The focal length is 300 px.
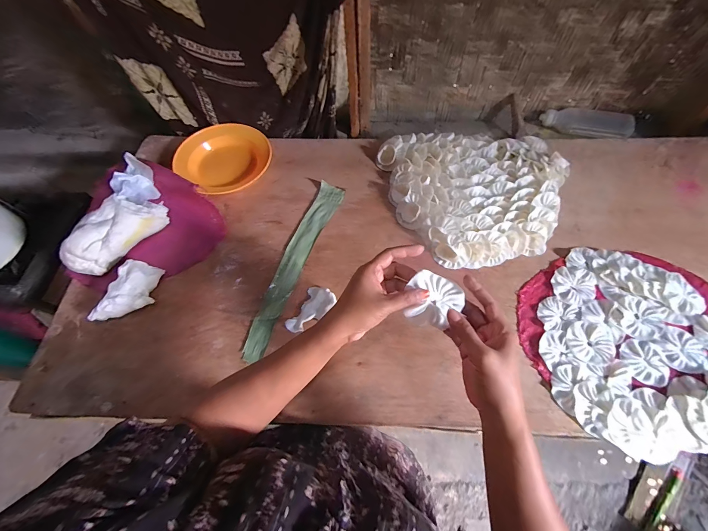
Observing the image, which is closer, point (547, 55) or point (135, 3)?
point (135, 3)

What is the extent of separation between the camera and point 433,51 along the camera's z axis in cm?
76.0

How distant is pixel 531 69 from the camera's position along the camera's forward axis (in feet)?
2.564

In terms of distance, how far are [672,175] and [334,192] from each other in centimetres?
76.2

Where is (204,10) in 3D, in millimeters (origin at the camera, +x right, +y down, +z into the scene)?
(-282, -479, 573)

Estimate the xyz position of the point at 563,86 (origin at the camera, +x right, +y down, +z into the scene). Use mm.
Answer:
(563, -480, 815)

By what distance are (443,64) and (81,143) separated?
1201 millimetres

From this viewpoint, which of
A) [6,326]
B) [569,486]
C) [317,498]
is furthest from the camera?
[569,486]

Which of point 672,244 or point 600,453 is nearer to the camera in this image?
point 672,244

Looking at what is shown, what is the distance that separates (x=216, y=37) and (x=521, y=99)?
30.70 inches

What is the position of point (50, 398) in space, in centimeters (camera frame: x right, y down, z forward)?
(-50.6, 22.2, 50.7)

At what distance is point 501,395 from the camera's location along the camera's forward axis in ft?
1.045

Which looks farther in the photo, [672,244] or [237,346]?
[672,244]

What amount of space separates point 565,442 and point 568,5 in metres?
1.467

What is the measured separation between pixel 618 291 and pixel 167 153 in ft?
3.520

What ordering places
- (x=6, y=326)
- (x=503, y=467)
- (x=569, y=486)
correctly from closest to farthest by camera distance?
(x=503, y=467) < (x=6, y=326) < (x=569, y=486)

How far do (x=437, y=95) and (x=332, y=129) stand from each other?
1.081 ft

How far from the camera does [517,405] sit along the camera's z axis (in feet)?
1.051

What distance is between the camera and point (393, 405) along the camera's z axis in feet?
1.642

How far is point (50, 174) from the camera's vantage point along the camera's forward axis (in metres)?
1.069

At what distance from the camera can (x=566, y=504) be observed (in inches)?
45.95

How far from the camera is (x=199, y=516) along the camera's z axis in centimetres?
22.2

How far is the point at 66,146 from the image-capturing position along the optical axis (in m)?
1.023
